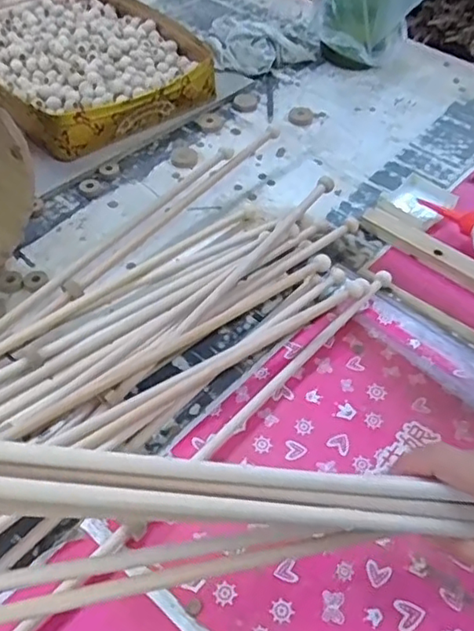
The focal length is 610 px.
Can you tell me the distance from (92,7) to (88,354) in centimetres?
65.5

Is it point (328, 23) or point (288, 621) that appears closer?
point (288, 621)

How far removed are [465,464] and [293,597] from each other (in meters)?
0.180

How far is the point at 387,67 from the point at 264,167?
32.0cm

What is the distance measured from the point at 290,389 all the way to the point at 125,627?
243 millimetres

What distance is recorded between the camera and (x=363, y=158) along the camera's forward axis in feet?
2.668

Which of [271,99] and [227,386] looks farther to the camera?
[271,99]

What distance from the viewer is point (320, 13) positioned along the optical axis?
0.918 meters

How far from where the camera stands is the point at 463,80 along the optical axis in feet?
3.088

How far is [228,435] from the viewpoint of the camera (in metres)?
0.547

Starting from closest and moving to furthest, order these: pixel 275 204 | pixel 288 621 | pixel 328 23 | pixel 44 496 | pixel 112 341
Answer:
pixel 44 496 → pixel 288 621 → pixel 112 341 → pixel 275 204 → pixel 328 23

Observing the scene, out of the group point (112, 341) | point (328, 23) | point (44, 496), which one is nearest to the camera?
point (44, 496)

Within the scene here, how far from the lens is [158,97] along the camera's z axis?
0.807m

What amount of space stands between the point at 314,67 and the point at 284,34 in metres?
0.074

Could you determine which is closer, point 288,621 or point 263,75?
point 288,621

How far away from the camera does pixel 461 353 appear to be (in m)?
0.604

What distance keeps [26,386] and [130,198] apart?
0.952 ft

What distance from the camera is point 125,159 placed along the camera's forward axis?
0.804m

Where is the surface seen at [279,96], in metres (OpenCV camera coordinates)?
(0.064, -0.330, 0.910)

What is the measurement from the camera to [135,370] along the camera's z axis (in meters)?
0.544

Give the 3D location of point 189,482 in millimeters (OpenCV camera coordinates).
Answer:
(-25, 90, 334)

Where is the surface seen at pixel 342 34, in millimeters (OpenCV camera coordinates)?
(161, -429, 921)

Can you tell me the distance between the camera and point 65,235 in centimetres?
71.2
